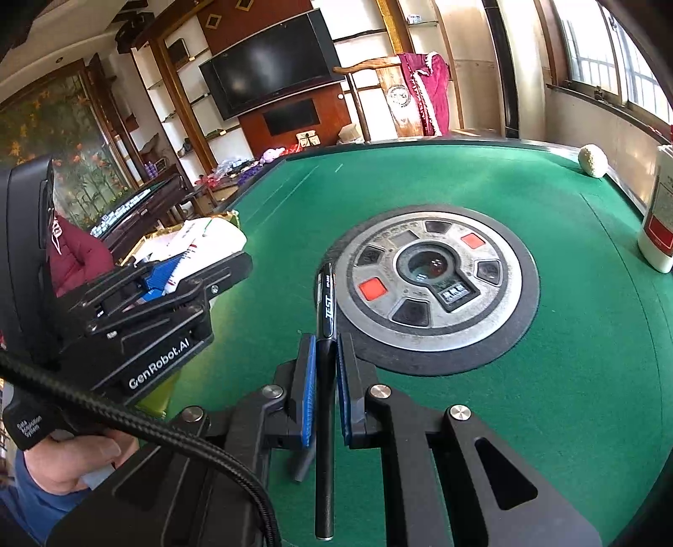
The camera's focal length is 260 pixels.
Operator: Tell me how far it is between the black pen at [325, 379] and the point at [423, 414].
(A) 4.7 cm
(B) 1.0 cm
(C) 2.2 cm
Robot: (A) 4.7 cm
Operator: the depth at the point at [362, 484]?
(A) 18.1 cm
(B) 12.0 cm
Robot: (B) 12.0 cm
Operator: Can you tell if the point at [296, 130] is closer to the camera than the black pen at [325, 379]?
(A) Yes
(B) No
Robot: (B) No
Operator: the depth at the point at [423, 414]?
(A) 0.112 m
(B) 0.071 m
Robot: (B) 0.071 m
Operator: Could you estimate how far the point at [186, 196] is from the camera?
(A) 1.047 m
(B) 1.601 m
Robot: (B) 1.601 m
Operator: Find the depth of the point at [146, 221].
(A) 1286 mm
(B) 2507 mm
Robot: (A) 1286 mm
